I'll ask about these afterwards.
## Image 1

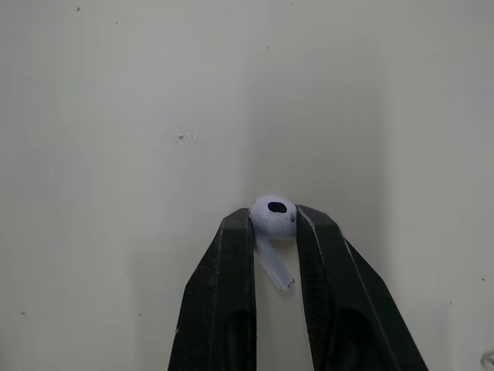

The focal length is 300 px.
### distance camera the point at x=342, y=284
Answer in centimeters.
The range from the camera to the point at x=342, y=284 is 6.3 centimeters.

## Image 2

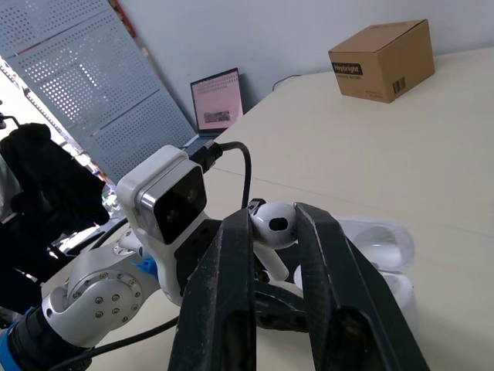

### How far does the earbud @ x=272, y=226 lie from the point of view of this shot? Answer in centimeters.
The range from the camera to the earbud @ x=272, y=226 is 9.5 centimeters.

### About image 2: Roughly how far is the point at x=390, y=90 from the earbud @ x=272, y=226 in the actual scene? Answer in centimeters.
The Euclidean distance from the point at x=390, y=90 to the earbud @ x=272, y=226 measures 53.5 centimeters.

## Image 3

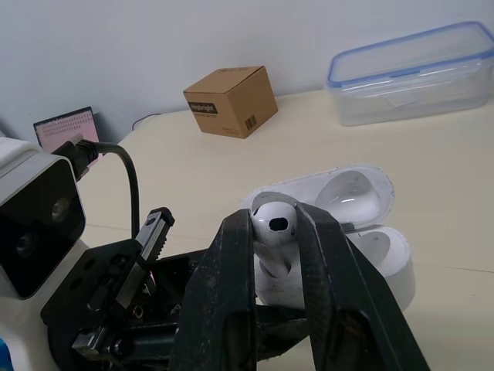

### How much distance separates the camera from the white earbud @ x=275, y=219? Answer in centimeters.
Measured from the camera, the white earbud @ x=275, y=219 is 9.3 centimeters away.

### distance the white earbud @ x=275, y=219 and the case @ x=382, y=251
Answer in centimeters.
From the white earbud @ x=275, y=219 to the case @ x=382, y=251 it is 3.7 centimeters.

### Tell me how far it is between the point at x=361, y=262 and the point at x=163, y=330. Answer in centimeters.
Between the point at x=361, y=262 and the point at x=163, y=330, the distance is 7.7 centimeters.

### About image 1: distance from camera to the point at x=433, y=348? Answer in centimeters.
The distance between the lens and the point at x=433, y=348 is 10.5 centimeters.

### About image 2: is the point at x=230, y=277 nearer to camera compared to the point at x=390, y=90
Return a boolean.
True

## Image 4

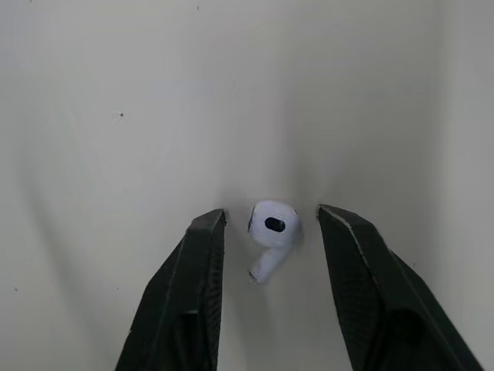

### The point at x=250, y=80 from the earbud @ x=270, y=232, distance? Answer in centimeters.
The segment joining the point at x=250, y=80 and the earbud @ x=270, y=232 has a length of 4.9 centimeters.

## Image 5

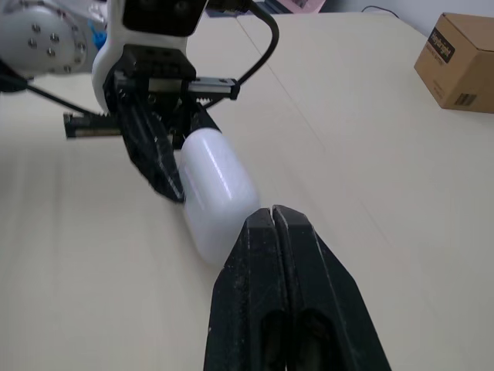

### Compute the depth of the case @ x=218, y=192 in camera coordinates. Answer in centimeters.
The distance between the lens and the case @ x=218, y=192 is 11.8 centimeters.

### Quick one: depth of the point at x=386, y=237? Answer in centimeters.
The point at x=386, y=237 is at a depth of 31.2 centimeters.

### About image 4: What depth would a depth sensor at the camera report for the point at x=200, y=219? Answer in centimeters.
In camera coordinates, the point at x=200, y=219 has a depth of 8.2 centimeters.

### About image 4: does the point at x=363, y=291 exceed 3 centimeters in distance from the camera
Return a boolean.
True

